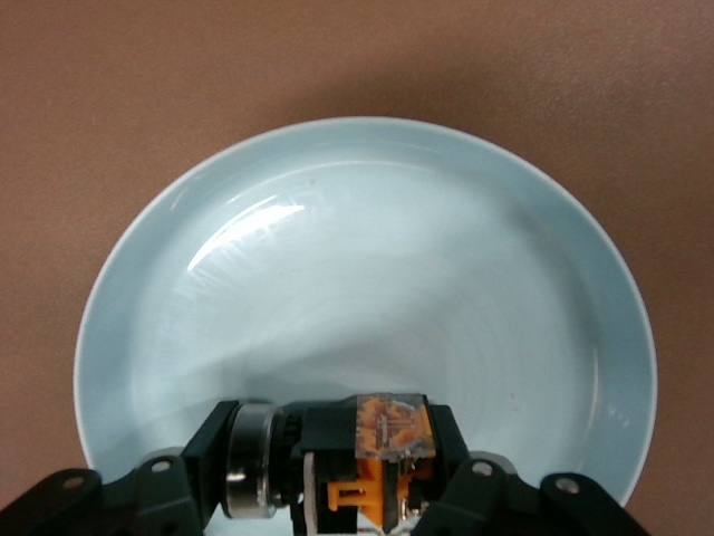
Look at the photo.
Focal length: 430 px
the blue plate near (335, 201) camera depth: 13.4 cm
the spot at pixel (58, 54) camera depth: 13.3 cm
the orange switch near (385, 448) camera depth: 12.4 cm
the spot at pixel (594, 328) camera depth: 13.8 cm
